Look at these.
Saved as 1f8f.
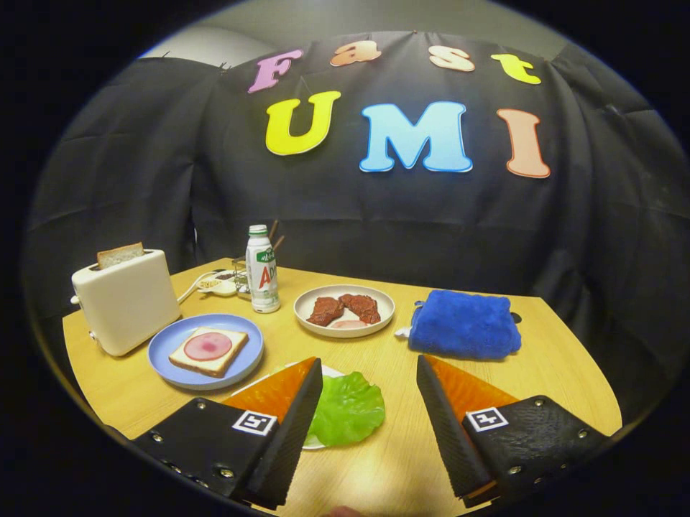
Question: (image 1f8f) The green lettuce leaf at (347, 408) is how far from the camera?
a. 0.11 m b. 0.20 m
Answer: b

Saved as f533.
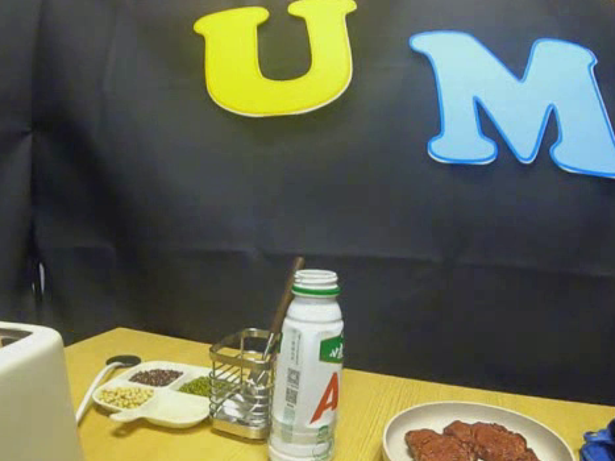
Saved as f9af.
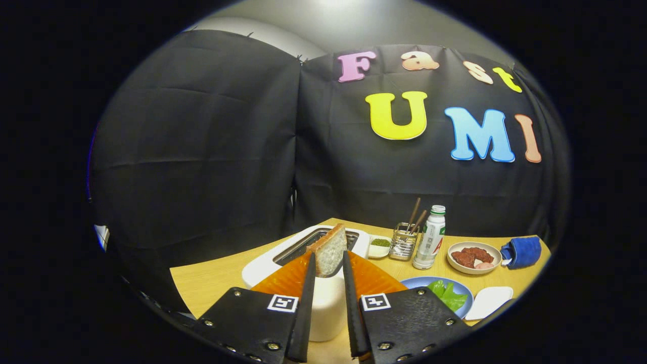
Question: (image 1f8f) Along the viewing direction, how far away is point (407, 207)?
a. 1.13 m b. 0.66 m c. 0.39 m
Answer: b

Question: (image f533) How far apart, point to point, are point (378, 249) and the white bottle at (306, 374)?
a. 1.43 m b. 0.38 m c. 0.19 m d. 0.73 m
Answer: b

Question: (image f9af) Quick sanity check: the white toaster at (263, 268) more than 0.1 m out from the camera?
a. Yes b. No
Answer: a

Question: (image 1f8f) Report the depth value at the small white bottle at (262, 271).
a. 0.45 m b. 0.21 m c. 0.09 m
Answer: a

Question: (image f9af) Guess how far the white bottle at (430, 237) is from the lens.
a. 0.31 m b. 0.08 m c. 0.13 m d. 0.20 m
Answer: a

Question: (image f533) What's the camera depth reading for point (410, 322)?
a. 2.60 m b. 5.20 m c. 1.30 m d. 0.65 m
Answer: d

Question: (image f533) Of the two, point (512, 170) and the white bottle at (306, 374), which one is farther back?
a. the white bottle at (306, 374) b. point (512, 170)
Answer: b

